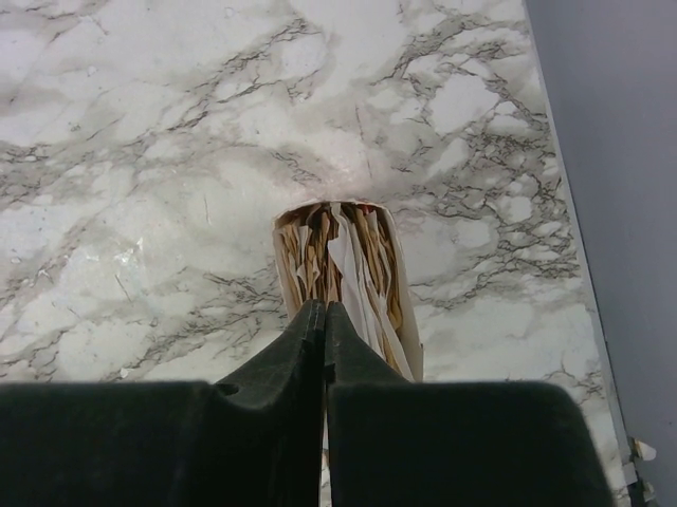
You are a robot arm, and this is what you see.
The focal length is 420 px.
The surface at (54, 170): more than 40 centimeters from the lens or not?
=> No.
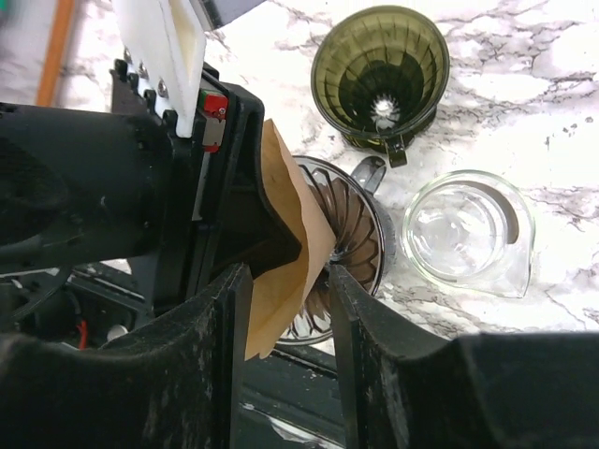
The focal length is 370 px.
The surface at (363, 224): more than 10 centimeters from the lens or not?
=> Yes.
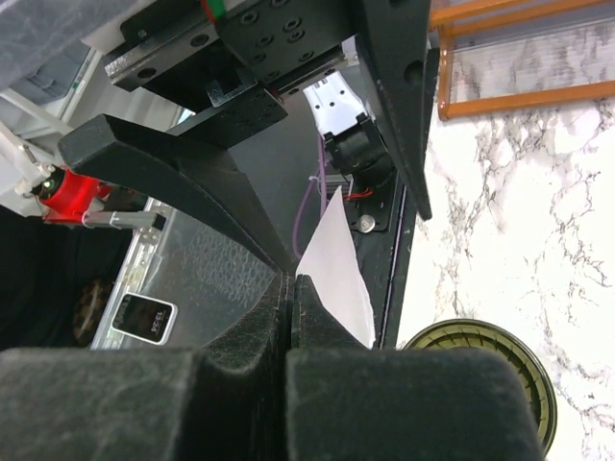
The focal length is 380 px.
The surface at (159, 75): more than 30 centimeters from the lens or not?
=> No.
